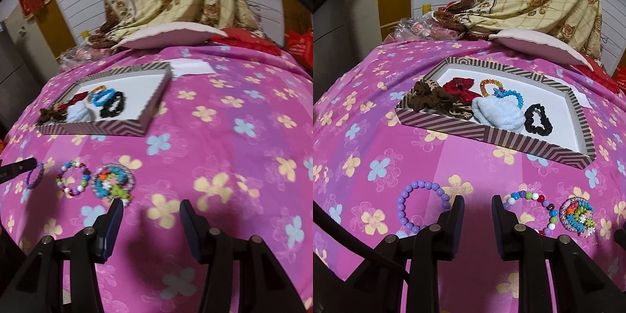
Question: Work out whether the brown scrunchie at (x=428, y=97) or the red bow at (x=460, y=87) is the more distant one. Use a full sentence.
Answer: Between the red bow at (x=460, y=87) and the brown scrunchie at (x=428, y=97), the one that lies farther from the camera is the red bow.

Question: Could you estimate how far the pink pillow at (x=539, y=45) is from the camera in centimeters? No need to be exact. Use a full sentence.
Answer: Seen from the camera, the pink pillow at (x=539, y=45) lies at a depth of 37 cm.

Question: quick q: the black scrunchie at (x=538, y=118) under 60 cm from the cam? True or false?
Answer: true

